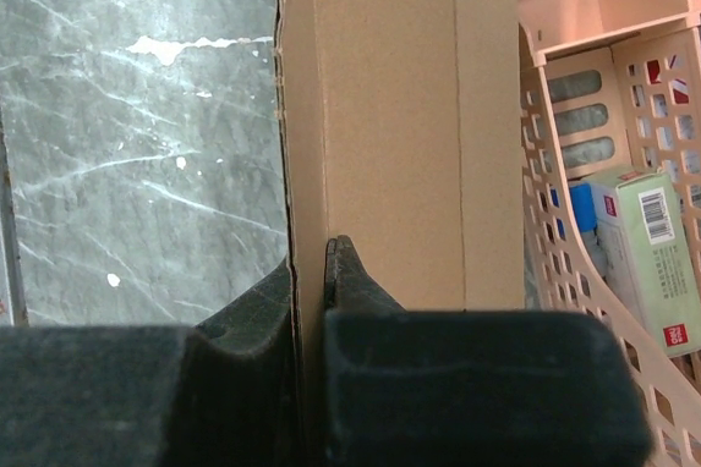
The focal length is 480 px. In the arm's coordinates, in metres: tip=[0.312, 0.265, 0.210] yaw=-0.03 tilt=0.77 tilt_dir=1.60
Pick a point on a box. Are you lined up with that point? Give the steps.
Box: at (395, 36)
Going straight down, the gripper lands at: (344, 214)
Gap right in the picture ≈ 0.019 m
Gap up in the picture ≈ 0.071 m
Picture right, in the arm's axes = (cos(yaw), sin(yaw)) = (cos(-0.03), sin(-0.03)) = (1.000, -0.030)
Picture up, in the arm's axes = (-sin(yaw), cos(yaw)) = (0.030, 1.000)
Move = gap right · picture right + gap up · picture up = 0.019 · (1.000, -0.030) + 0.071 · (0.030, 1.000) = (0.021, 0.070) m
New position = tip + move = (0.312, 0.265) + (0.021, 0.070) = (0.333, 0.335) m
Distance to move = √(0.021² + 0.070²) = 0.073 m
Lined up (within 0.02 m)? 0.073 ≥ 0.02, so no
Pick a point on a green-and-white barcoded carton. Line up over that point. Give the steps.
Green-and-white barcoded carton: at (651, 279)
Going straight down, the gripper lands at: (344, 214)
Gap right in the picture ≈ 0.180 m
Gap up in the picture ≈ -0.054 m
Picture right, in the arm's axes = (cos(yaw), sin(yaw)) = (cos(-0.03), sin(-0.03)) = (1.000, -0.030)
Picture up, in the arm's axes = (-sin(yaw), cos(yaw)) = (0.030, 1.000)
Move = gap right · picture right + gap up · picture up = 0.180 · (1.000, -0.030) + (-0.054) · (0.030, 1.000) = (0.178, -0.059) m
New position = tip + move = (0.312, 0.265) + (0.178, -0.059) = (0.490, 0.206) m
Distance to move = √(0.178² + (-0.059)²) = 0.188 m
Lined up to begin with (within 0.02 m)? 0.188 ≥ 0.02, so no
